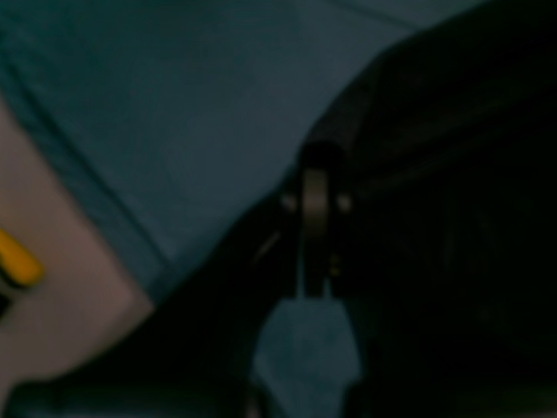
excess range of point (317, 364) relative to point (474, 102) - 6 centimeters
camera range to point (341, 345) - 23 centimeters
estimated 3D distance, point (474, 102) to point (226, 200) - 17 centimeters
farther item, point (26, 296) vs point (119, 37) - point (26, 296)
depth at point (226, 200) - 21 centimeters
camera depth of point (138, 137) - 20 centimeters
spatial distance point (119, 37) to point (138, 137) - 6 centimeters
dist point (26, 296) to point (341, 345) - 22 centimeters
